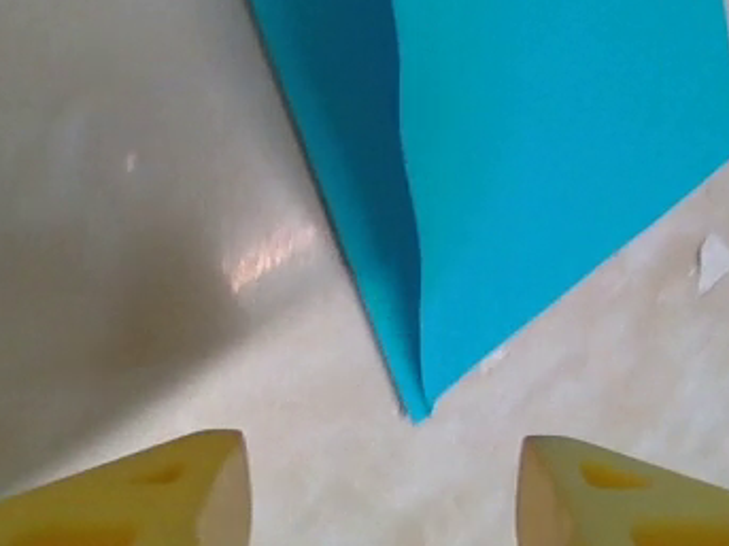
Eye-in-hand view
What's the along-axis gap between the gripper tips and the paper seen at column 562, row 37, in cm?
I'd say 6.6 centimeters.
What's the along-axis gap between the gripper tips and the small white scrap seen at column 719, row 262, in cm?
I'd say 8.4 centimeters.
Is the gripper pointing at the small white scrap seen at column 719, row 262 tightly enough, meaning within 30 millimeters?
No
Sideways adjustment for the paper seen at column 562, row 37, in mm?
29 millimeters to the right or so.
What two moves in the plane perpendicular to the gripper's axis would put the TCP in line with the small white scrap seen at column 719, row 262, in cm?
Move the gripper 7.2 centimeters to the right and 2.5 centimeters down.
